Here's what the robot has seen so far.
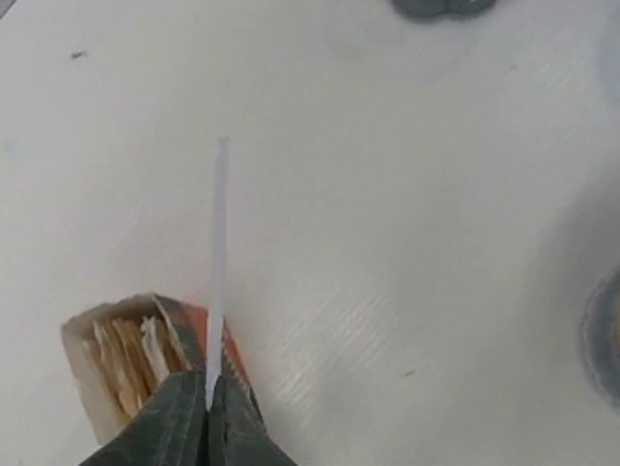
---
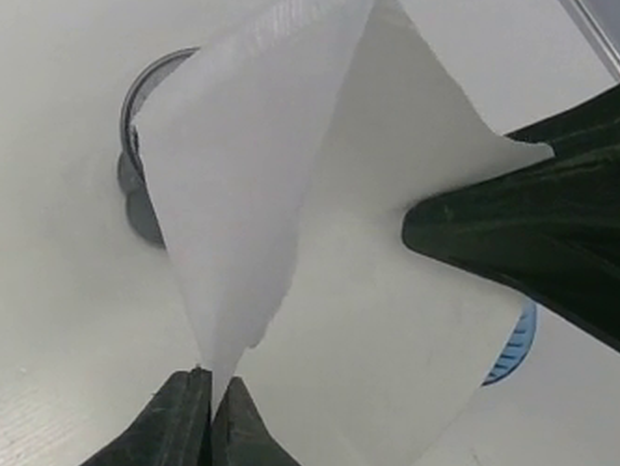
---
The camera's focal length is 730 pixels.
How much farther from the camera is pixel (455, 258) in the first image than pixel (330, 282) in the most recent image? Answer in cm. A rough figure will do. 33 cm
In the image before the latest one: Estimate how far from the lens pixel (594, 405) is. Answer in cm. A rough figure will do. ~45 cm
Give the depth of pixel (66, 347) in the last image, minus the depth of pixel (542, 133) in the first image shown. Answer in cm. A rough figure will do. -8 cm
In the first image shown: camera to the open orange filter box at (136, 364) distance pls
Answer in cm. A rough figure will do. ~36 cm
